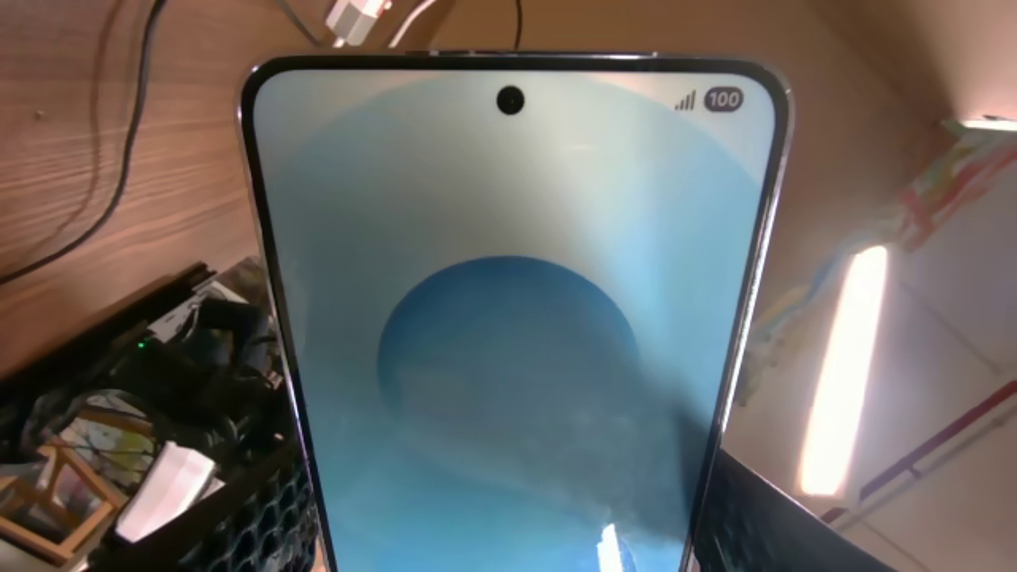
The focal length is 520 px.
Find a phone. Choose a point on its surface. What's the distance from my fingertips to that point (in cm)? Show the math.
Where the fingertips would meet: at (504, 470), depth ≈ 9.5 cm
Phone: at (514, 199), depth ≈ 6.9 cm
Forward = object depth - fingertip depth = 6.9 - 9.5 = -2.6 cm
Right of the fingertips ≈ 0.2 cm
Down from the fingertips ≈ -4.6 cm
Distance = √(forward² + right² + down²) = √((-2.6)² + 0.2² + (-4.6)²) = 5.3 cm
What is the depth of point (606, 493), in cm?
8.9
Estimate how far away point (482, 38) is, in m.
0.82
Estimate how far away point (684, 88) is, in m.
0.06
